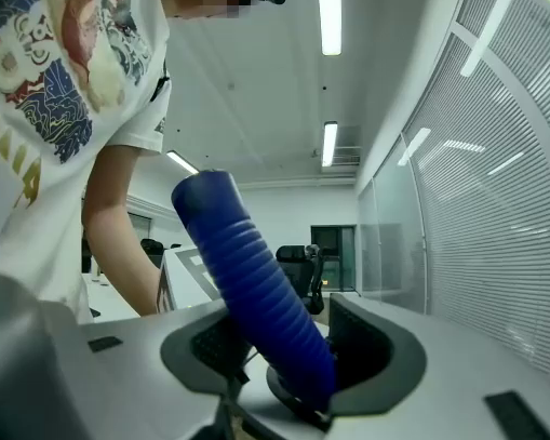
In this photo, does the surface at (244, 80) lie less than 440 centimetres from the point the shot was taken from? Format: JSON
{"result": true}
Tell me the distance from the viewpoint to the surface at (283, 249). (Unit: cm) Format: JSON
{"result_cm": 184.0}
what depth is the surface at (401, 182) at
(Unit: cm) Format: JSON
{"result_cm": 168.0}
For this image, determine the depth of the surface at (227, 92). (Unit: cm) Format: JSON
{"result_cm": 243.2}
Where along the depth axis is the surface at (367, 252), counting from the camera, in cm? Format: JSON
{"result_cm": 303.4}
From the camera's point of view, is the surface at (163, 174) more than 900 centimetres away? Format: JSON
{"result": false}
